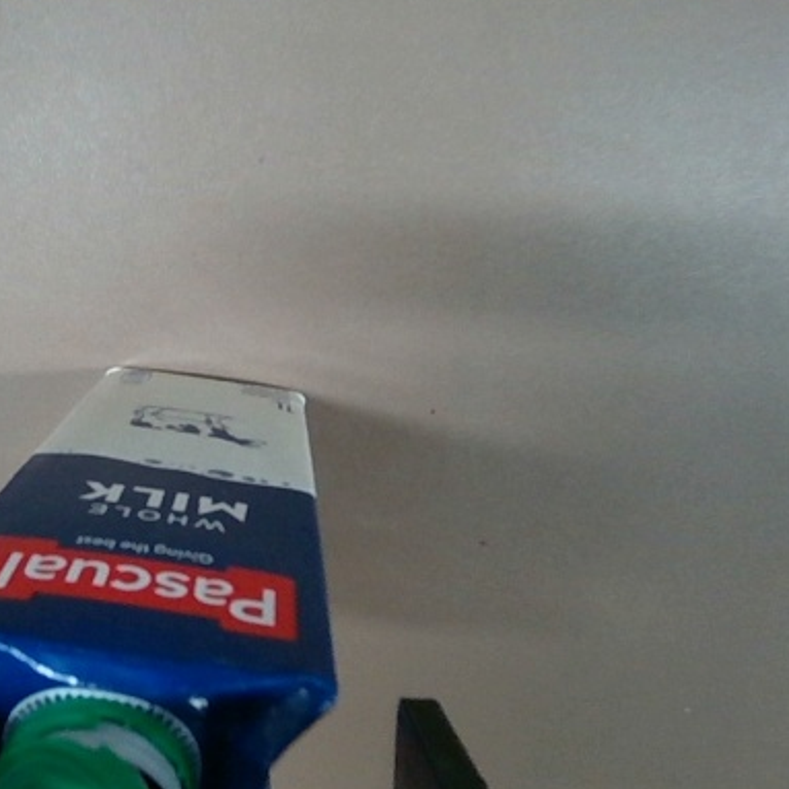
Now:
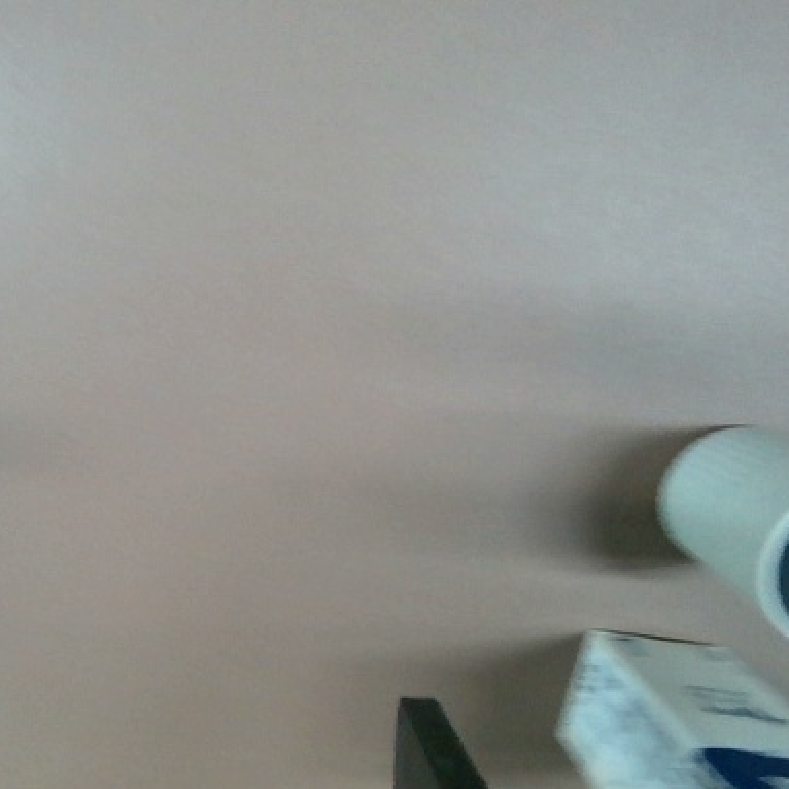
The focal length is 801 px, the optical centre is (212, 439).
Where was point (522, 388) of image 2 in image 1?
out of view
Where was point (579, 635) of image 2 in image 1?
out of view
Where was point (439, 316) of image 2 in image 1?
out of view
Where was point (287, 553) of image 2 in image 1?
out of view
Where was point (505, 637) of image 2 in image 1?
out of view
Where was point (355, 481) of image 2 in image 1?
out of view
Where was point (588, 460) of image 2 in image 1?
out of view
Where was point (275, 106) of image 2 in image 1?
out of view
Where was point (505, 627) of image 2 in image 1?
out of view
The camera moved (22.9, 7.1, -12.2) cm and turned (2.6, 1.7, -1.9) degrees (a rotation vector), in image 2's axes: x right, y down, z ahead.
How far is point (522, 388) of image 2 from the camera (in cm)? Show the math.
Same point in image 1: out of view, so can't triangulate
Depth by eye ≈ 41.8 cm
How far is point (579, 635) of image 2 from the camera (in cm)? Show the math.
Same point in image 1: out of view, so can't triangulate
Depth by eye ≈ 45.2 cm
